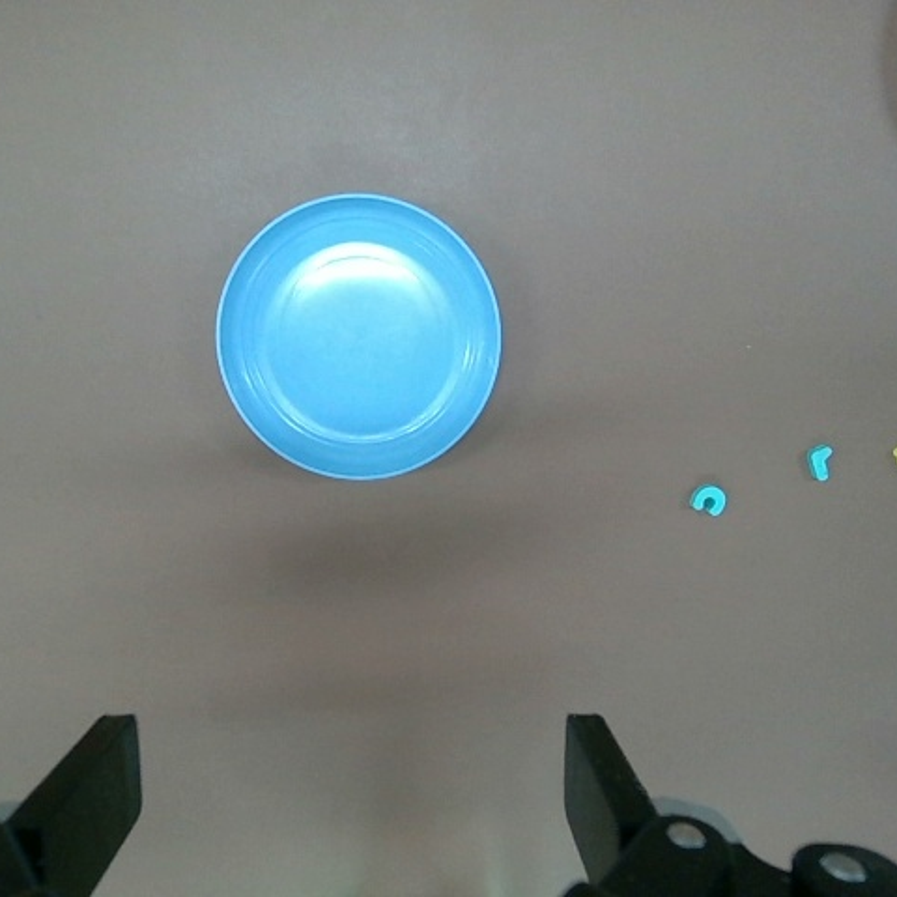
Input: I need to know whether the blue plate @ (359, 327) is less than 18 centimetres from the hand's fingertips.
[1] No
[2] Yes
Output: [1] No
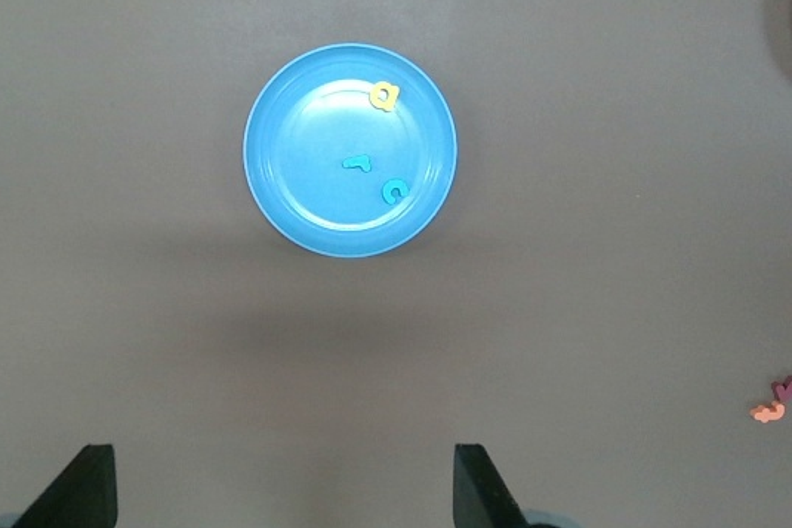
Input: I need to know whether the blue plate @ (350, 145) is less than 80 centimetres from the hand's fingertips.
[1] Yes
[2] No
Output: [1] Yes
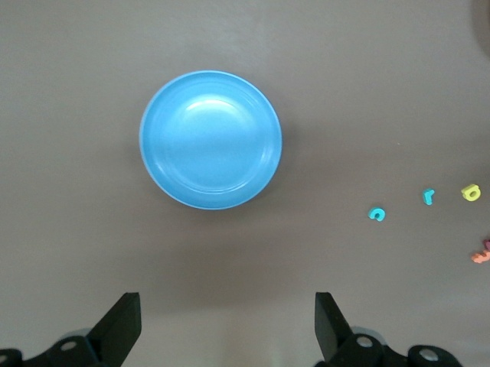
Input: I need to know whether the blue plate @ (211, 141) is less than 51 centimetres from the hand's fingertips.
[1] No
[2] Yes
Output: [2] Yes
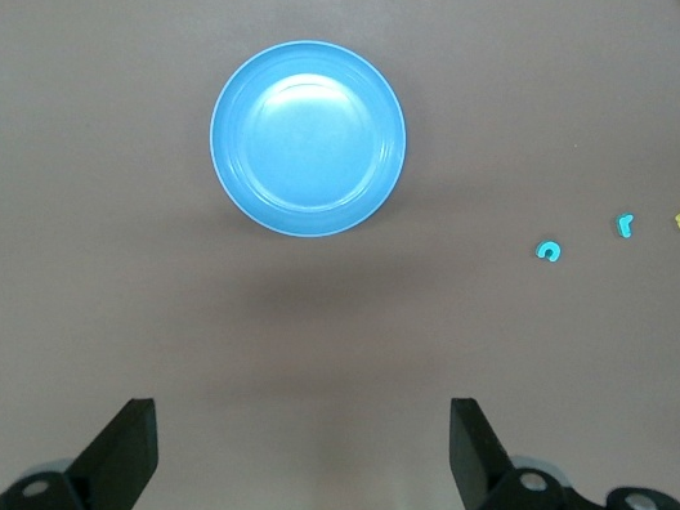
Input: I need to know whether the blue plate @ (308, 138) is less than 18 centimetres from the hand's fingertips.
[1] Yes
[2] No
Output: [2] No
